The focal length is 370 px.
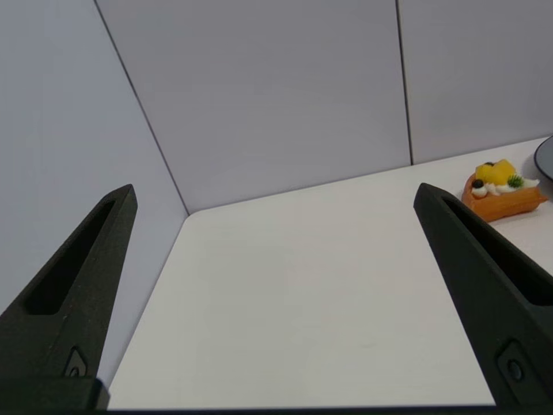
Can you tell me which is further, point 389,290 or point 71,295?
point 389,290

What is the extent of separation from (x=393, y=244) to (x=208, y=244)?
0.910 ft

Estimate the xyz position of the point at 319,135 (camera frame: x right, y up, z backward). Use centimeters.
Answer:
(6.8, 11.5, -60.5)

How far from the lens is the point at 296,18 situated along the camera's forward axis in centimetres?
52.0

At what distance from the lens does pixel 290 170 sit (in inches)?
25.18

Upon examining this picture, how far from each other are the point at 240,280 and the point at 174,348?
0.392ft

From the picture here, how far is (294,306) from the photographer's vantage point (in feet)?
1.374

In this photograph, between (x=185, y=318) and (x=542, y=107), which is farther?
(x=542, y=107)

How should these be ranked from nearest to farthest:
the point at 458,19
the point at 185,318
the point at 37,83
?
the point at 37,83 → the point at 185,318 → the point at 458,19

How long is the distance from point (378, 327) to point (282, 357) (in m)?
0.099

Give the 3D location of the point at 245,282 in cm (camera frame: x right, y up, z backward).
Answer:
(-4.1, -9.7, -47.7)

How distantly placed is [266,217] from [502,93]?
0.393 m

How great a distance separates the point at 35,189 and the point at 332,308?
1.079 feet

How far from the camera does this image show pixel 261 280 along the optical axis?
473 mm

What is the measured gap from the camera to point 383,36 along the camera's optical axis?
0.528m

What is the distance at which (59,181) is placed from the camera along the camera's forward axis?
386 millimetres

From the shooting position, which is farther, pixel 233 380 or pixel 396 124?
pixel 396 124

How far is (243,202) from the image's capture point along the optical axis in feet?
2.216

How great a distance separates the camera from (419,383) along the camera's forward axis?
1.018 ft

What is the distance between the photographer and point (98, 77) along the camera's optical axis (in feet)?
1.595

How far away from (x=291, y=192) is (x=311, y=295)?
0.265 meters

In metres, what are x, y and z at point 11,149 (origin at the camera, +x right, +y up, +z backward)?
(-0.250, 0.055, -0.333)

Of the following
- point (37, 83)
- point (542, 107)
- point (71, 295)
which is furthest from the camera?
point (542, 107)
